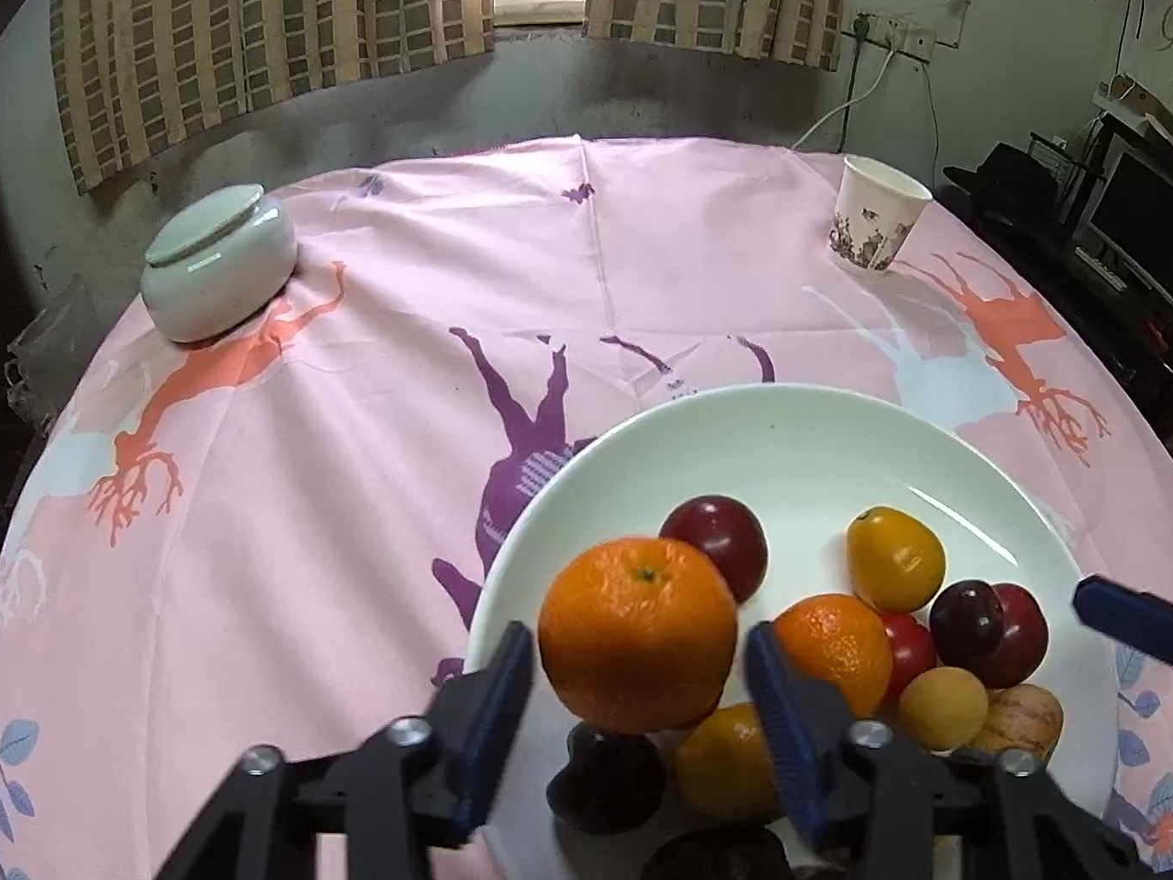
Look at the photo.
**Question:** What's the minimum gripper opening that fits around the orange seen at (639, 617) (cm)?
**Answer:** ~4.4 cm

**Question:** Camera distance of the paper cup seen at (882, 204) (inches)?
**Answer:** ~11.9 in

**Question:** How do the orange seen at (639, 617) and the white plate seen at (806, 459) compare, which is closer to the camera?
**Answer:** the orange

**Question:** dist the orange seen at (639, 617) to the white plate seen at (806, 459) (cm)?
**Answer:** ~14.7 cm

